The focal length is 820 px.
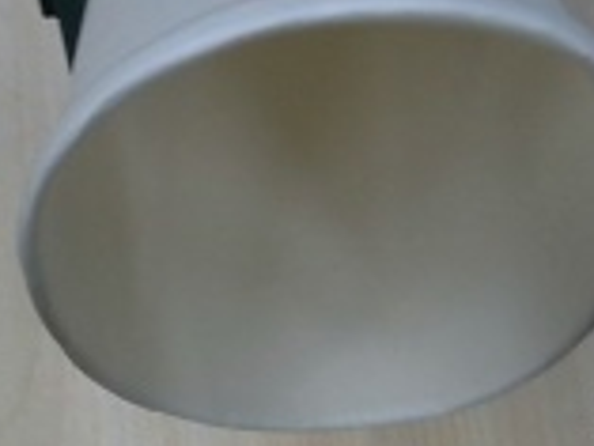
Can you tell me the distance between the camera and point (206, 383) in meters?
0.097

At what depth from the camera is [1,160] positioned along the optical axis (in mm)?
201

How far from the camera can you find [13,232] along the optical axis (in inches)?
7.88

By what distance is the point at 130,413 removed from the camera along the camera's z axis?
198 millimetres

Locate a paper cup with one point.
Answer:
(342, 122)

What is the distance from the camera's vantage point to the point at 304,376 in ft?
0.330

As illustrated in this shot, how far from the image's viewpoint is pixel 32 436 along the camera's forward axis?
0.199 meters
